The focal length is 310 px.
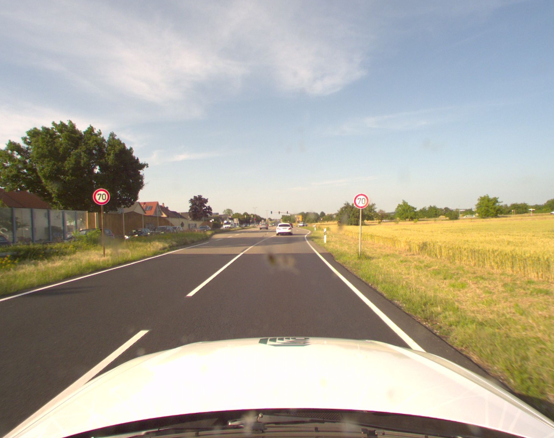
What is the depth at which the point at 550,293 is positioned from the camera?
6167 mm

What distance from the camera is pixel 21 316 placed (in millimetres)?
5212

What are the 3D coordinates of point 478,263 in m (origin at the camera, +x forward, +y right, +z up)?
(10.40, 6.83, -1.51)

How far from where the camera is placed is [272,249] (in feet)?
55.5

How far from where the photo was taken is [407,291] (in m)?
6.27

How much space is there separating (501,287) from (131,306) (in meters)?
7.31

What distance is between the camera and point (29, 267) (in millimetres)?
9361

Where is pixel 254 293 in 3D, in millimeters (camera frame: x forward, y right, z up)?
(6703, -487, -1590)

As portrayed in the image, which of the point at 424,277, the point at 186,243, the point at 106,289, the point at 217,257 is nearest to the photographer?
the point at 106,289

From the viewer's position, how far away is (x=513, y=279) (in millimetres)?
7702

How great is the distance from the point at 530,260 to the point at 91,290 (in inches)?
440

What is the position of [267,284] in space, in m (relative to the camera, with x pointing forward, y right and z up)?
(7.66, -0.23, -1.60)

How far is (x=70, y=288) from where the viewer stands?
24.5 ft

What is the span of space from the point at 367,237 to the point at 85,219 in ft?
103

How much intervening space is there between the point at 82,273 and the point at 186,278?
360cm

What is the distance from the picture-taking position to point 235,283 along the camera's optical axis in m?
7.76

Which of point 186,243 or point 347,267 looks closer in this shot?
point 347,267

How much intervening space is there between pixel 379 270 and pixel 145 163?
4604 centimetres

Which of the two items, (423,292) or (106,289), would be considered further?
(106,289)

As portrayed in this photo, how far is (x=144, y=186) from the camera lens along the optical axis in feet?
147

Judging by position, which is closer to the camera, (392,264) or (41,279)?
(41,279)

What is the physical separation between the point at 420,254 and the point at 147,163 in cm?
4334

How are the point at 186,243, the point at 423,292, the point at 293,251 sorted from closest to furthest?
the point at 423,292
the point at 293,251
the point at 186,243
